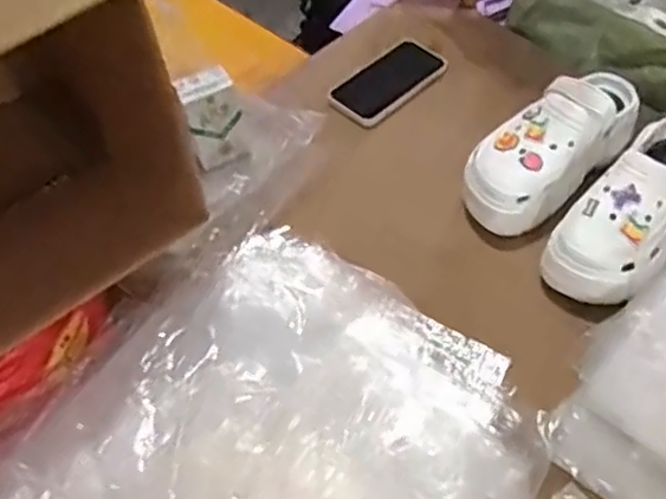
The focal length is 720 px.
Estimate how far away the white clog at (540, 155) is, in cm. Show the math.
Edges: (472, 218), (625, 80)
Physical span across the line of sight ≈ 23.3 cm
Apparent span = √((625 − 472)² + (218 − 80)²) = 206 px
Distance = focal length × physical span / apparent span = 720 × 23.3 / 206 = 81.4 cm
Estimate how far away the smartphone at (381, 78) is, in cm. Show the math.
Edges: (344, 115), (430, 49)
Physical span across the line of sight ≈ 14.2 cm
Apparent span = √((430 − 344)² + (115 − 49)²) = 108 px
Distance = focal length × physical span / apparent span = 720 × 14.2 / 108 = 94.7 cm
